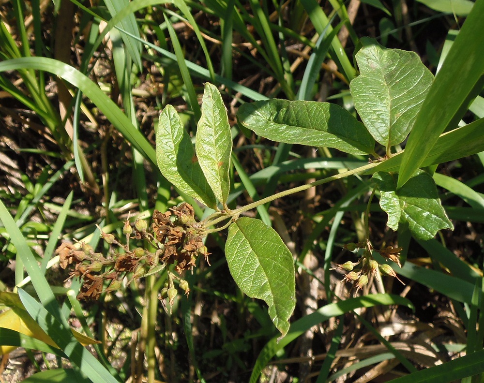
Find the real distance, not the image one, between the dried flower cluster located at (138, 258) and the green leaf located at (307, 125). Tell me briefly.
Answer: Approximately 11.0 centimetres.
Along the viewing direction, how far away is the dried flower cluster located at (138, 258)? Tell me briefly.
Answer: Maybe 26.4 centimetres.
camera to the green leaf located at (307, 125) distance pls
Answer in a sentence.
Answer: The green leaf located at (307, 125) sits about 29.3 centimetres away.
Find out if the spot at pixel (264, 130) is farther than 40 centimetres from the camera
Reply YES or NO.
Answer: NO
